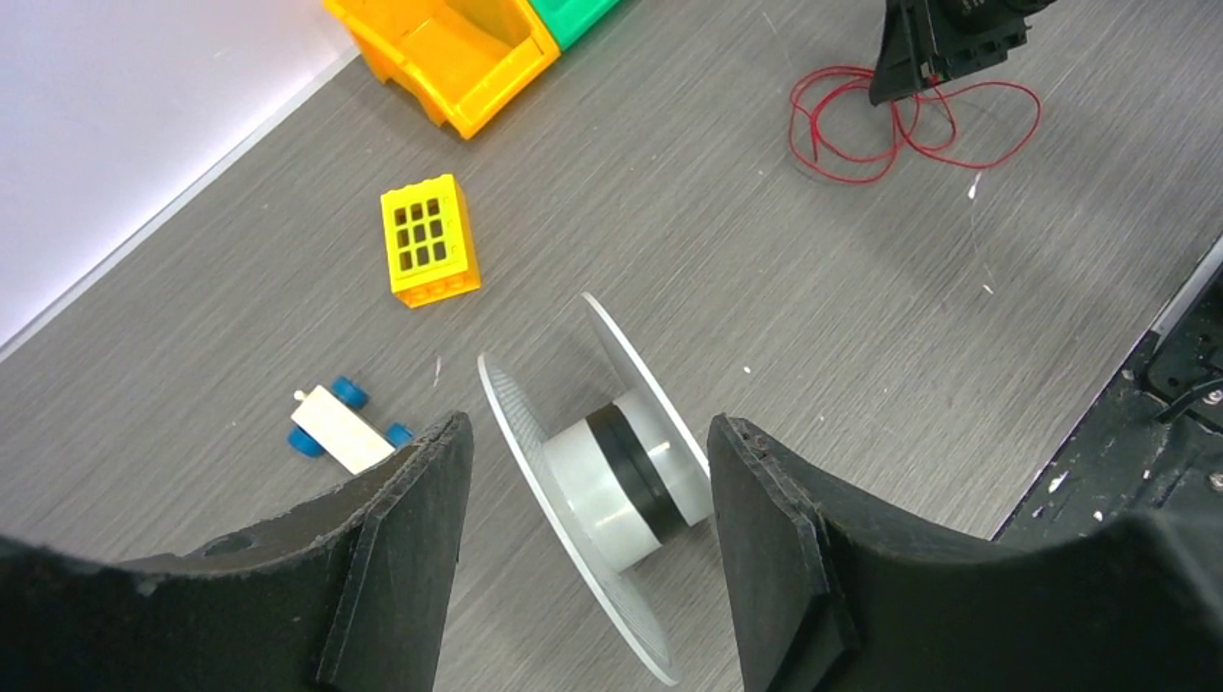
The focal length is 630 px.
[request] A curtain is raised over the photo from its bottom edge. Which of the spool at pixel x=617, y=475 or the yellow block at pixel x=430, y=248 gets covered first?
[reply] The spool
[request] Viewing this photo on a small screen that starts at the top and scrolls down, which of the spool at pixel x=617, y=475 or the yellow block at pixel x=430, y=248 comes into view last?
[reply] The spool
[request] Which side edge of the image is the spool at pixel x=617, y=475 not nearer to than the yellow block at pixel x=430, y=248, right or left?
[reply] Left
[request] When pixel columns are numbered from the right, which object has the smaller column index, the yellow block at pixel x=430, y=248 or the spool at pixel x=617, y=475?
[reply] The spool
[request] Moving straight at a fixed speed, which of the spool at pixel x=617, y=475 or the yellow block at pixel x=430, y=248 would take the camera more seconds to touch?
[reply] The yellow block
